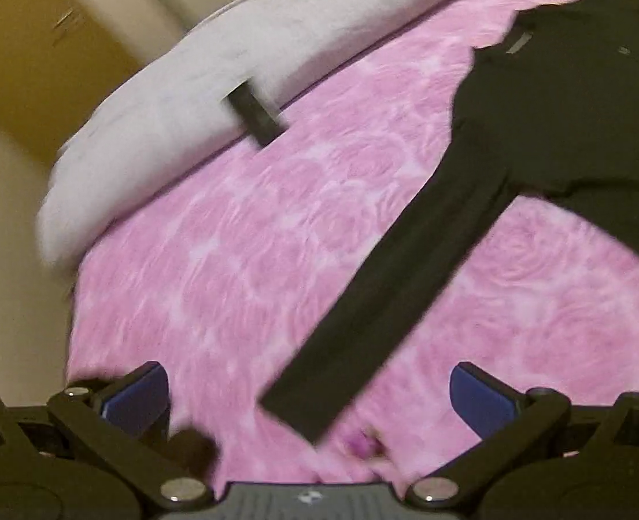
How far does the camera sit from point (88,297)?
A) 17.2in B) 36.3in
B) 36.3in
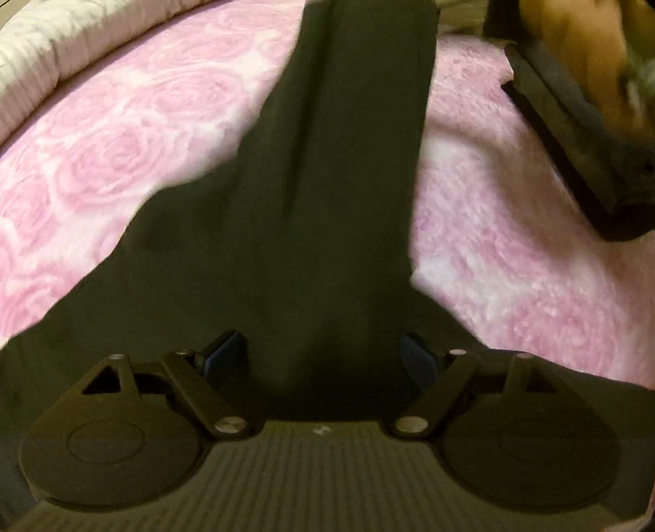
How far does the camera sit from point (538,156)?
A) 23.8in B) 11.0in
B) 11.0in
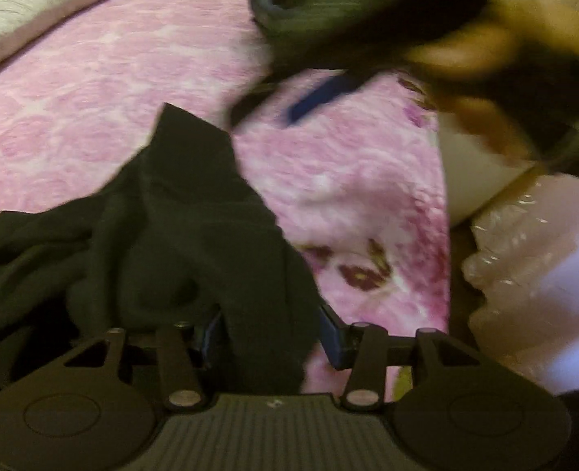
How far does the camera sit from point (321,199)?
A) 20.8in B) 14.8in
B) 14.8in
